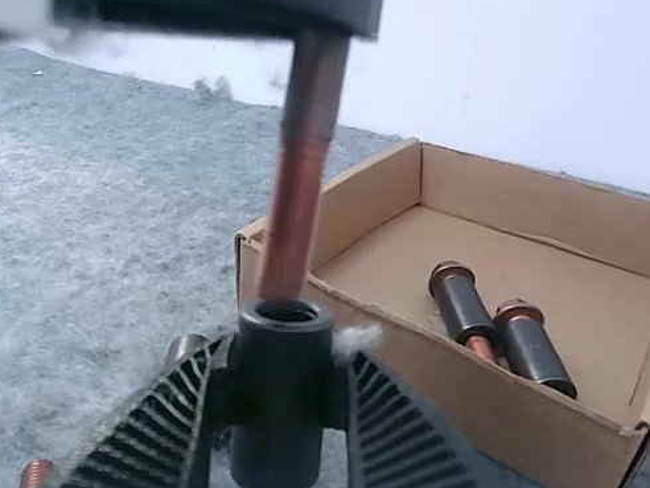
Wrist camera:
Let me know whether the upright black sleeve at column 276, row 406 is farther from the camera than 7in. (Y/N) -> N.
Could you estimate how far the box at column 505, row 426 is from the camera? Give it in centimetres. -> 18.5cm.
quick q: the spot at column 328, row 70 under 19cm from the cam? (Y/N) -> Y.
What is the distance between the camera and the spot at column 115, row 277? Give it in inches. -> 10.8in.
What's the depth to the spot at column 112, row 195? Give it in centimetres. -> 34.7cm.
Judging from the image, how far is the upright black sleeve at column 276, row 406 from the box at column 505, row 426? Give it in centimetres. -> 10.3cm.
